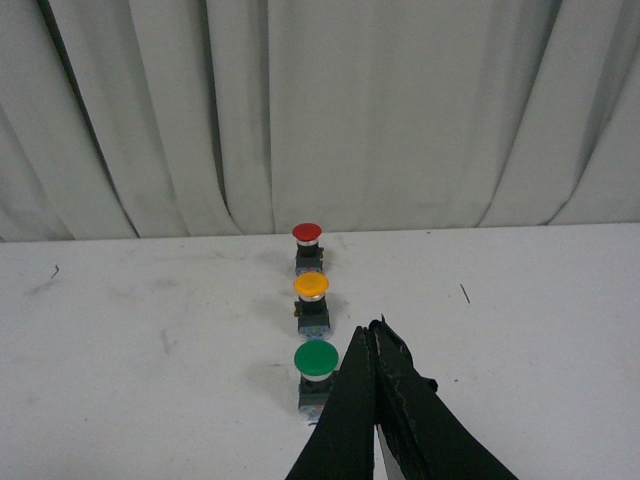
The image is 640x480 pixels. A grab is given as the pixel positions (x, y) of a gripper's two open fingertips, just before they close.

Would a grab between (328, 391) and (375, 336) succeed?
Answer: No

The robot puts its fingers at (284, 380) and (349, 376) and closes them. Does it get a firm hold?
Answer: Yes

